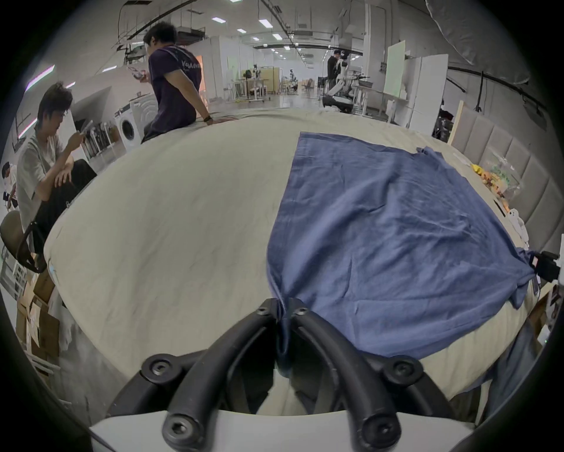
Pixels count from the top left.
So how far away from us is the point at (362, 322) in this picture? about 0.119 meters
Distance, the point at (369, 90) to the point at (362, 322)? about 4.391 meters
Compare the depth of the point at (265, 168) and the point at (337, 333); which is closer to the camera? the point at (337, 333)
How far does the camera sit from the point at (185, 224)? about 0.207 meters
